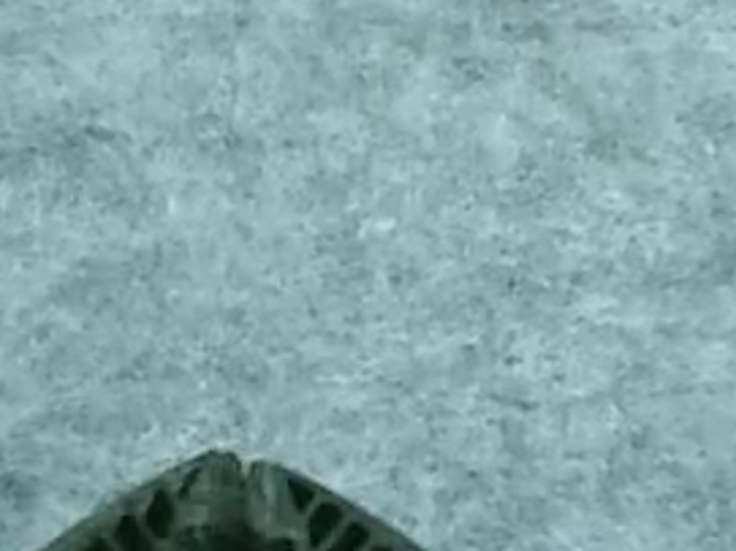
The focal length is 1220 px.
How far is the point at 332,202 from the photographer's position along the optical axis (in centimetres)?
17.7

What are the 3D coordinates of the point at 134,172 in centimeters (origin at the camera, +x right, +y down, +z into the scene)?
(-3.4, -1.5, 17.6)

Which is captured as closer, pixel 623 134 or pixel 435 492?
pixel 435 492

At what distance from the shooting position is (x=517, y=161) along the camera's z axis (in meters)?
0.182

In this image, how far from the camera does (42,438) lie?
161mm

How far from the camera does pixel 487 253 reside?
17.6cm

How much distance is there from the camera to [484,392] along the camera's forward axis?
0.169 meters

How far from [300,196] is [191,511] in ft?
0.240

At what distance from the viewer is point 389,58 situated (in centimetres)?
18.7

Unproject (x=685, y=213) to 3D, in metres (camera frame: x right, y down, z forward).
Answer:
(0.046, -0.009, 0.181)

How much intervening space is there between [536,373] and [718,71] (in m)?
0.058

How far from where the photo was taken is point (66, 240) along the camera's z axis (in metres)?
0.172

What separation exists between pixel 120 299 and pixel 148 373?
11 mm

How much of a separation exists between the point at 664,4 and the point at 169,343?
9.4cm

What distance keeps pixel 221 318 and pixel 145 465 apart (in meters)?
0.023

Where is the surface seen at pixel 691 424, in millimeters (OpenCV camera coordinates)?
(44, 20, 169)

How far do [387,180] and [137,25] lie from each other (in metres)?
0.045

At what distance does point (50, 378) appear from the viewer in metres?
0.164

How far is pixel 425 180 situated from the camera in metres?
0.180

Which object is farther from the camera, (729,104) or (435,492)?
(729,104)
